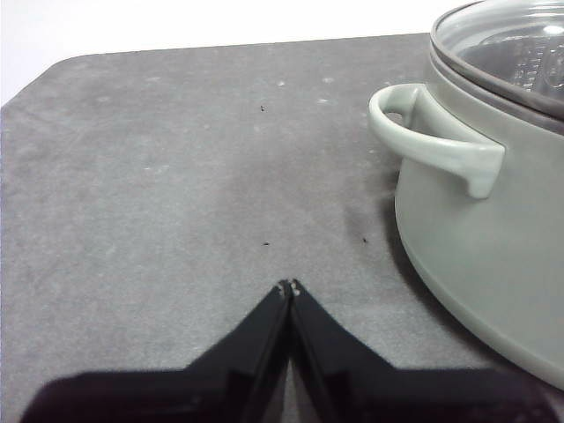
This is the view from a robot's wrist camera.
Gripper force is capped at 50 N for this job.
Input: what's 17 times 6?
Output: 102
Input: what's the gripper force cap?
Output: 50 N
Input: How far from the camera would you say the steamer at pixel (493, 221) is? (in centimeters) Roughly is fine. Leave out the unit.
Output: 17
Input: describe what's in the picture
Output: A grey-green pot-like appliance with a side handle and a clear lid sits at the right of a mostly bare grey table, with dark gripper fingers at the bottom.
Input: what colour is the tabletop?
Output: The tabletop is dark grey.
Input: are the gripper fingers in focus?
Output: No, the dark fingers at the bottom edge look soft and blurry.
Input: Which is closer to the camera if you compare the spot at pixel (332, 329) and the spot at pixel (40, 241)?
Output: spot at pixel (332, 329)
